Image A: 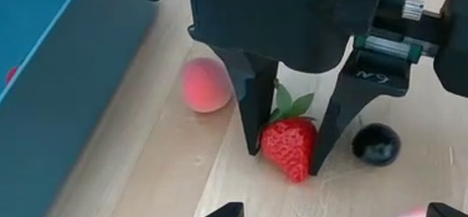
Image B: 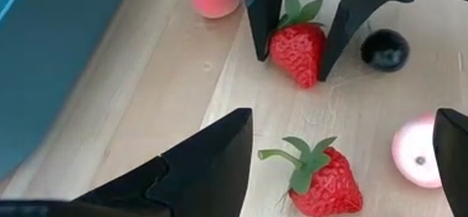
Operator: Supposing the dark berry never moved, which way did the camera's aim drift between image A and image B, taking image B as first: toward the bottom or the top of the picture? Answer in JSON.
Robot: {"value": "the top"}
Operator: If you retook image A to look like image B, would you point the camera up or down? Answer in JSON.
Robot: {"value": "down"}
